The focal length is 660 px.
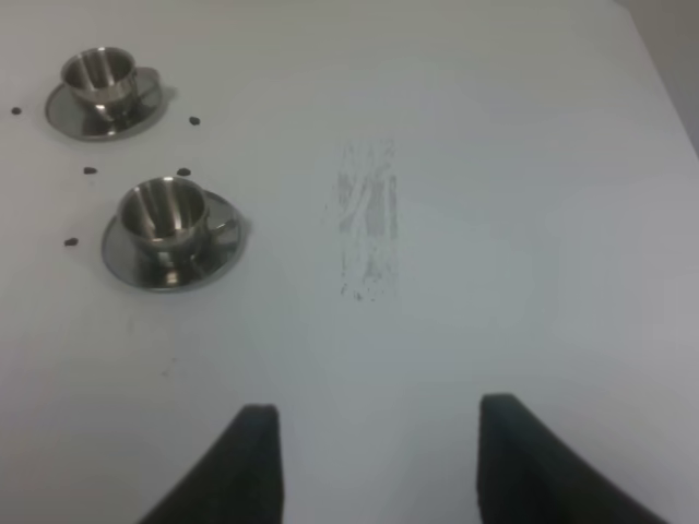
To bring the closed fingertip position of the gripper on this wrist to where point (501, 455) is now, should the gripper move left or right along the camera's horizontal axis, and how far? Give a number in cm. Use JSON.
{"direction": "right", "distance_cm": 2.0}

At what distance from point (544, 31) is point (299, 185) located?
30.0cm

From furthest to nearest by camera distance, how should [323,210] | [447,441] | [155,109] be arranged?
[155,109]
[323,210]
[447,441]

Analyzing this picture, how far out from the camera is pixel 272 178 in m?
0.496

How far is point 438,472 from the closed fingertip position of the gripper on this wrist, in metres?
0.253

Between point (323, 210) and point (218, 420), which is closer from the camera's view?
point (218, 420)

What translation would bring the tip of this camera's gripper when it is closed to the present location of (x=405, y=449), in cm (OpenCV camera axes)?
(2.7, 7.1, 24.3)

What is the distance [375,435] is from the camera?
36.8cm

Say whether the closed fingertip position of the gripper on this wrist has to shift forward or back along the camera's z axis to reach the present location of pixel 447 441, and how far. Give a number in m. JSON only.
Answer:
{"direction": "forward", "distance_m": 0.246}

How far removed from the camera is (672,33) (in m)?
0.596

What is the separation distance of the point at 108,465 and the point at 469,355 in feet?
0.692

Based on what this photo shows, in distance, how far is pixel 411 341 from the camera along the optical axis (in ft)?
1.336

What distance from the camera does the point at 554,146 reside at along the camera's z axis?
52.2 cm

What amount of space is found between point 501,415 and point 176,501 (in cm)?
5.1

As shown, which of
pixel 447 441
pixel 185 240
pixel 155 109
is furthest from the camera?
pixel 155 109

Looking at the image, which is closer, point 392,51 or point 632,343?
point 632,343

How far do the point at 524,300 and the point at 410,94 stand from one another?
0.223 meters

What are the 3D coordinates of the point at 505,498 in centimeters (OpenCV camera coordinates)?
(2.3, 3.6, 10.1)

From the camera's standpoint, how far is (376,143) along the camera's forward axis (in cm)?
52.2

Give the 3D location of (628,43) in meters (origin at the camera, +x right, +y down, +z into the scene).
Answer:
(0.253, -0.201, 0.614)

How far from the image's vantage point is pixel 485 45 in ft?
2.000

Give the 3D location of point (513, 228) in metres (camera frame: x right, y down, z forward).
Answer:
(0.113, -0.024, 0.467)

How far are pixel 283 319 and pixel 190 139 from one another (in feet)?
0.621

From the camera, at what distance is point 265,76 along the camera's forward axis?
0.576m

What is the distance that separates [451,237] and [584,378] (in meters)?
0.128

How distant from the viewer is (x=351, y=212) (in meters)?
0.475
